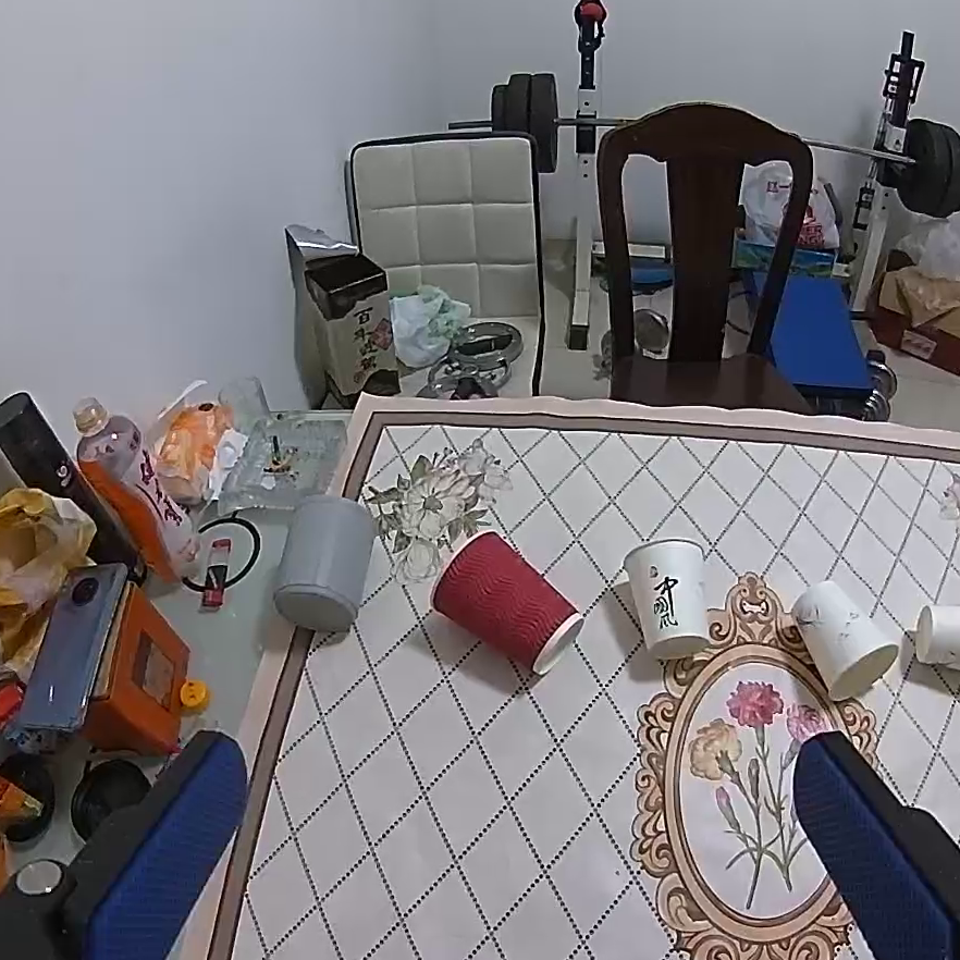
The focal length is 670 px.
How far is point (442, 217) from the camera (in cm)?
130.7
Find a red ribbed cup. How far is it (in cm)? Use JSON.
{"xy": [504, 602], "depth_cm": 53.4}
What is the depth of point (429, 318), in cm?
128.4
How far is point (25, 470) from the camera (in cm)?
48.7
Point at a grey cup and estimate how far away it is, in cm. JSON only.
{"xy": [321, 564], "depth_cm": 56.3}
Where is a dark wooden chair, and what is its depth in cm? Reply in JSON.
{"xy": [704, 260], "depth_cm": 119.0}
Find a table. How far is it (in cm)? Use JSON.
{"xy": [466, 847], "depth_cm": 47.5}
